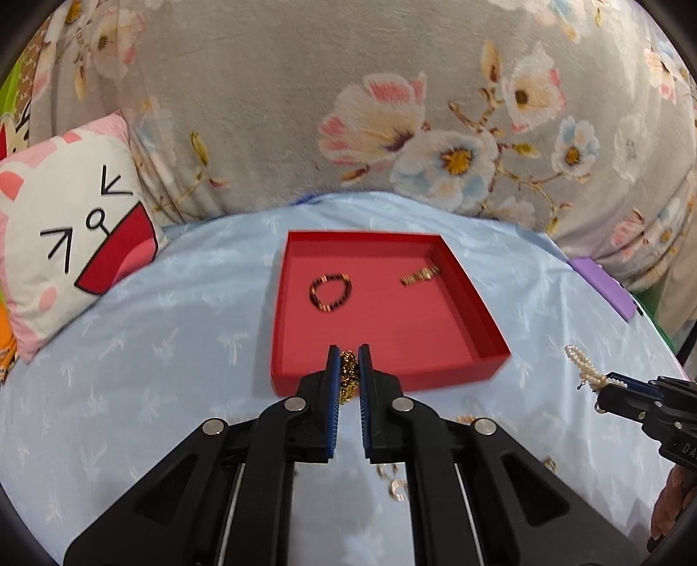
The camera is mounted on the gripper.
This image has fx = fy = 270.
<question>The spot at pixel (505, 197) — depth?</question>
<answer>20.0in</answer>
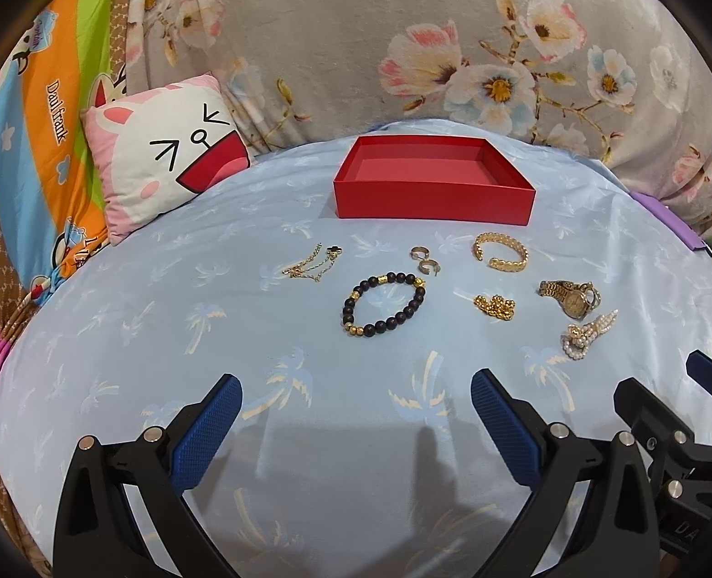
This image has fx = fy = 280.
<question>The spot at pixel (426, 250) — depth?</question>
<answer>10.3in</answer>
